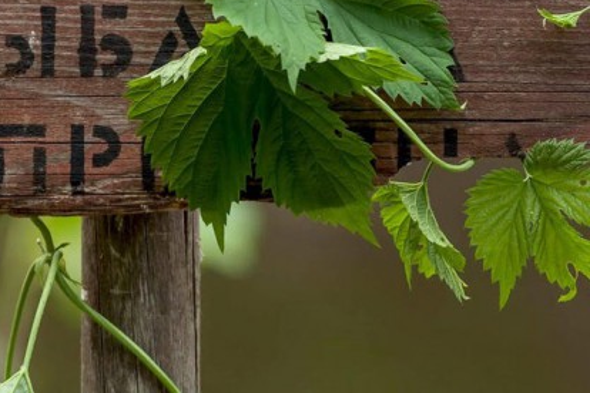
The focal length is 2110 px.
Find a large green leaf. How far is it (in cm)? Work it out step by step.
Position in the image: (267, 108)
Edge pixels: (130, 97), (369, 154)
Span in the image = √((369 − 130)² + (154 − 97)²) = 246 px
Physical span ≈ 9.3 cm
Depth = focal length × physical span / span in the image = 2110 × 9.3 / 246 = 79.8 cm
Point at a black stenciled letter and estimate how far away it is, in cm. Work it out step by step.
Position in the image: (104, 42)
Edge pixels: (103, 6), (104, 76)
Span in the image = √((104 − 103)² + (76 − 6)²) = 70 px
Physical span ≈ 2.7 cm
Depth = focal length × physical span / span in the image = 2110 × 2.7 / 70 = 81.4 cm
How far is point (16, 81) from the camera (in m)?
0.821
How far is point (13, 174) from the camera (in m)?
0.817
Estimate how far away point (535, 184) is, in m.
0.830
